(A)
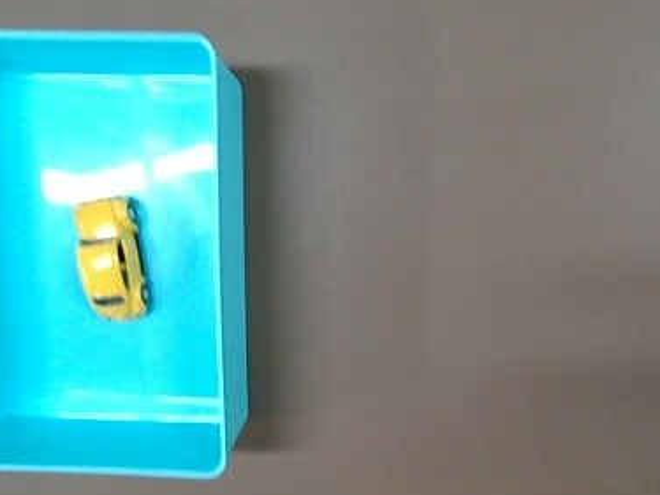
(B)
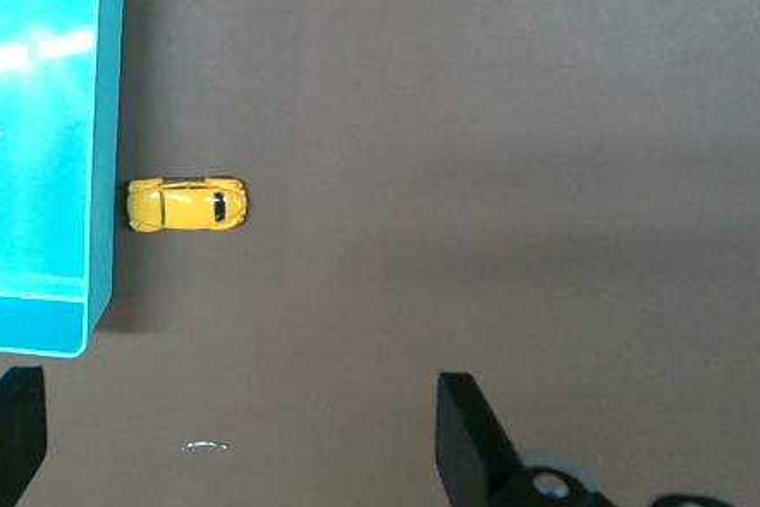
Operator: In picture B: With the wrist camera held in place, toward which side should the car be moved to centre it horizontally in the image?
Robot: Right.
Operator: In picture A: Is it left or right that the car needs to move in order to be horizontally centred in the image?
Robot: Right.
